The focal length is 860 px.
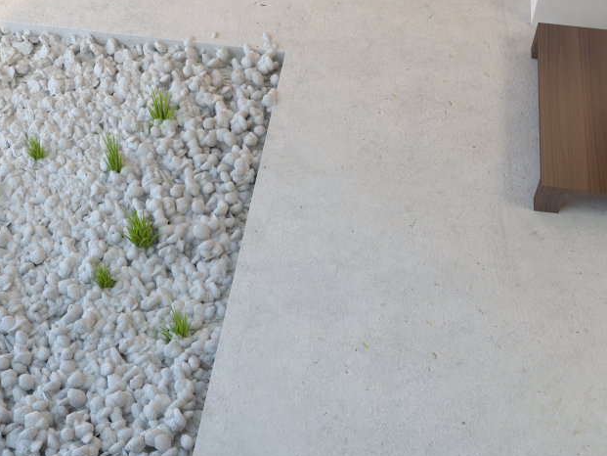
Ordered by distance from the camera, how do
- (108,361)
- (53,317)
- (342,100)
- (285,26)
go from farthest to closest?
(285,26) > (342,100) > (53,317) > (108,361)

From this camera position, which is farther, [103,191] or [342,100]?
[342,100]

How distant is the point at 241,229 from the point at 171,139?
1.16 feet

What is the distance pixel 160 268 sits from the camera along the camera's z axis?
2.29 meters

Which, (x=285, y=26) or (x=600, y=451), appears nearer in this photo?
(x=600, y=451)

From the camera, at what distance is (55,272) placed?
7.49 ft

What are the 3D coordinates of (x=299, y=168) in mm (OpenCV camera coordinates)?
(-10, -166, 2494)

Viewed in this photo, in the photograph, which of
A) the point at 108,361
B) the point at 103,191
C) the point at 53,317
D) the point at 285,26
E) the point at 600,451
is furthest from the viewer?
the point at 285,26

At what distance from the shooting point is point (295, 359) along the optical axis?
2.08 m

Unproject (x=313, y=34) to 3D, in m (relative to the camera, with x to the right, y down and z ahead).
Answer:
(0.03, -0.62, 2.88)

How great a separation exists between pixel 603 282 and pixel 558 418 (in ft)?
1.46

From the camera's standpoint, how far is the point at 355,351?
2.10m

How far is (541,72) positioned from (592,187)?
46 cm

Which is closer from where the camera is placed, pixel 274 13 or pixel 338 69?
pixel 338 69

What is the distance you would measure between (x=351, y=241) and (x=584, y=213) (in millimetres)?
662

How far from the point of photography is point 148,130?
2610 mm

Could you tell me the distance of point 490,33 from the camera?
2894mm

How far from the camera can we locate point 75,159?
2538 millimetres

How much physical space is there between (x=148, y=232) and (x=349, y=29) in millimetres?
1045

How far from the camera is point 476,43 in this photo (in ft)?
9.39

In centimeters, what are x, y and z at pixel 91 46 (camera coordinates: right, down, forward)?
(-67, -57, 284)

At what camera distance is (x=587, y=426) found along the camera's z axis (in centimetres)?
197

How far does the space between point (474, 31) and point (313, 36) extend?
1.74ft
